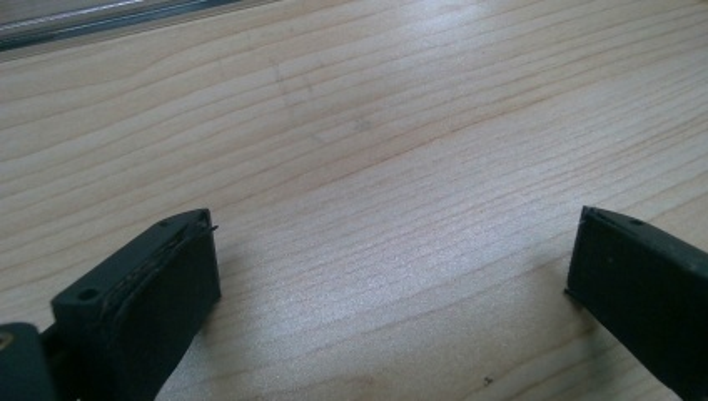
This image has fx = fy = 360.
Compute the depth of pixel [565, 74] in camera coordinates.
13.0 centimetres.
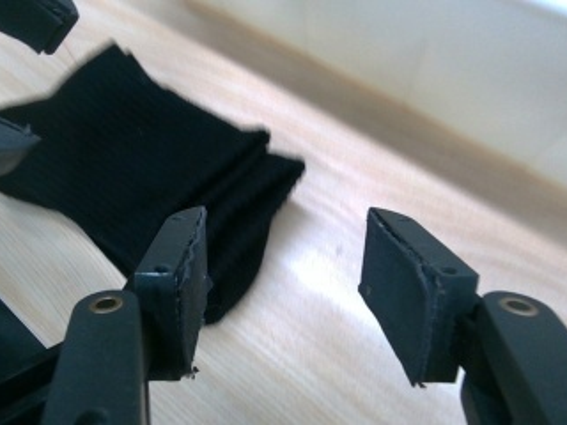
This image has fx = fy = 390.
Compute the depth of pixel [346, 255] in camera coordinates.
16.7 centimetres.
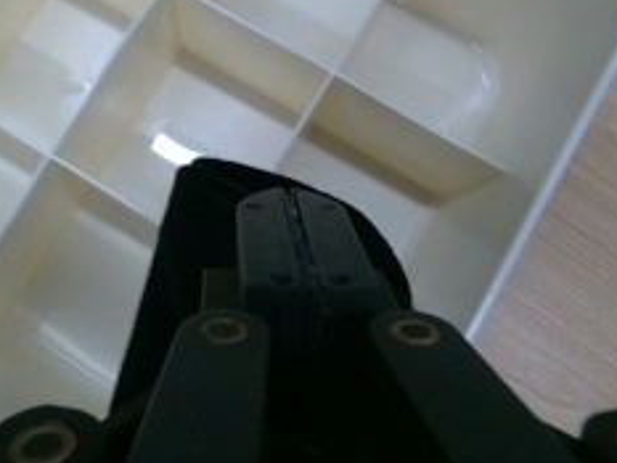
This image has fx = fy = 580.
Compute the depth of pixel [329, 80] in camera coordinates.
16.5 centimetres.
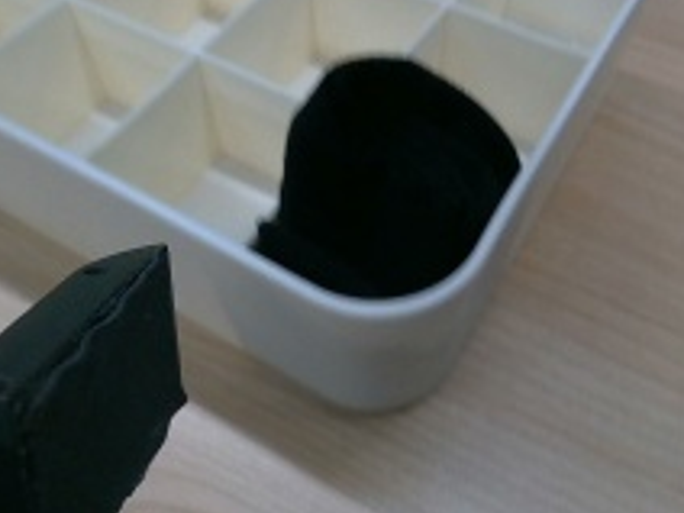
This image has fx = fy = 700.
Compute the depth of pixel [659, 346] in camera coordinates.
21.4 centimetres.
